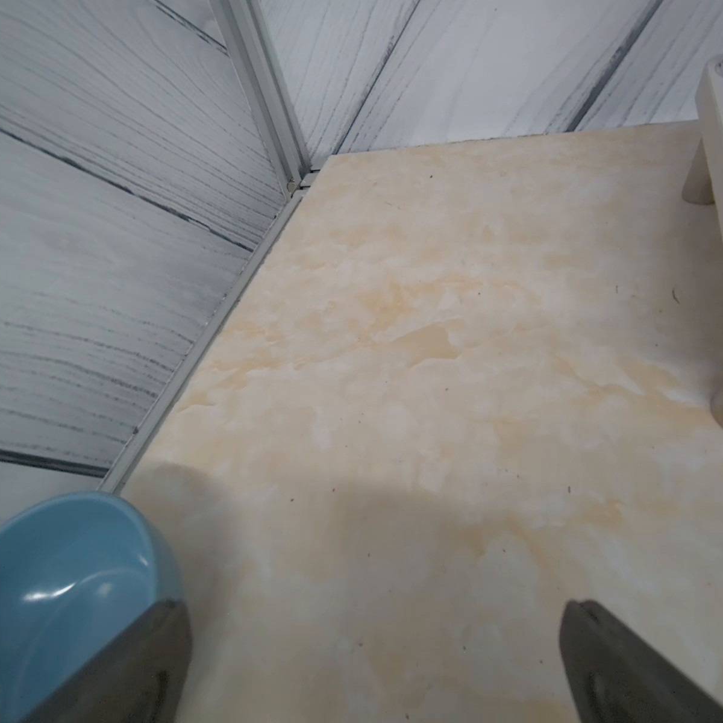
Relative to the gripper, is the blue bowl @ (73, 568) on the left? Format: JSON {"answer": true}
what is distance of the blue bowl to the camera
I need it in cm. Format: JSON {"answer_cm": 19.5}
